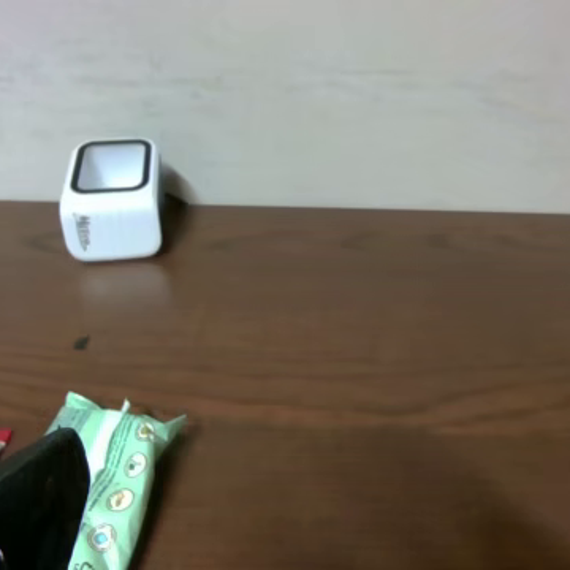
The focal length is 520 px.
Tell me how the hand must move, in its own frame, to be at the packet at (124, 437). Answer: It's 4.3 inches to the left, 4.4 inches down and 5.3 inches forward in the gripper's frame.
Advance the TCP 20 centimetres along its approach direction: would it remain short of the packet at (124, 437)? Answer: no
